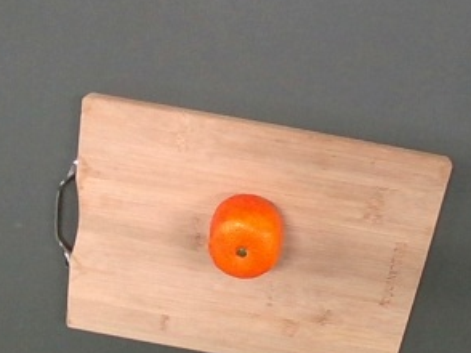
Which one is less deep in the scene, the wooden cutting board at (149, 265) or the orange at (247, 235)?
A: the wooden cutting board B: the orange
B

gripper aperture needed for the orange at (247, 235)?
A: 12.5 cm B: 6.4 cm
B

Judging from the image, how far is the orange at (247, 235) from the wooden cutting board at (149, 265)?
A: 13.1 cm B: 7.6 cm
A

